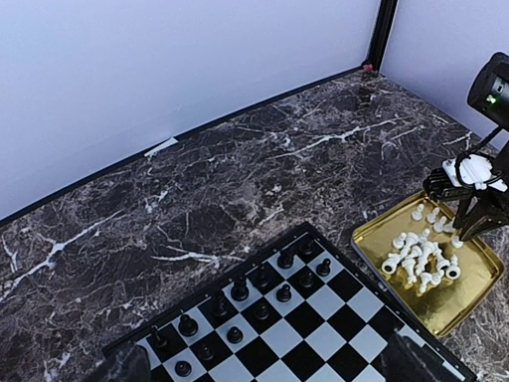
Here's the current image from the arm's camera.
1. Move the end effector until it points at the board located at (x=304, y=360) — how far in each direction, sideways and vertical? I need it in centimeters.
right by 4.0; down by 19.3
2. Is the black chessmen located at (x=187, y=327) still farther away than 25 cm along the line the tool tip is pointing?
No
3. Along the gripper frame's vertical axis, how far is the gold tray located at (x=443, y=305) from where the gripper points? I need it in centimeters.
down by 19.6
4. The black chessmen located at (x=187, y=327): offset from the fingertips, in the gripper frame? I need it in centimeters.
left by 7.2; down by 16.2; forward by 15.4
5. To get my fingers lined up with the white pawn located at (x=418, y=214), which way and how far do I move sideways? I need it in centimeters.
right by 21.9
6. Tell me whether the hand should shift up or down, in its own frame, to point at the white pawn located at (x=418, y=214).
down
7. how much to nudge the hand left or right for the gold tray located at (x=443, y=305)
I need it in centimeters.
right by 22.0
